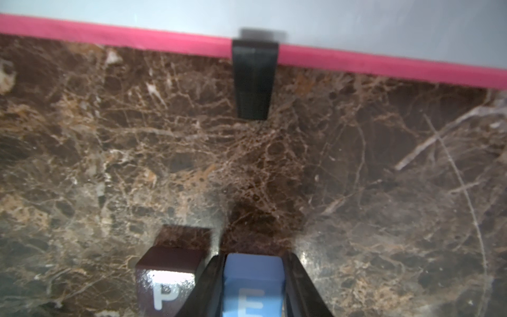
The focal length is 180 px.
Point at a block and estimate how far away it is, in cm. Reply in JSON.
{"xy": [254, 275], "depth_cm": 8.2}
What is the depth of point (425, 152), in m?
0.084
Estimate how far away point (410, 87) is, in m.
0.079
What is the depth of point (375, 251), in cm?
9.5
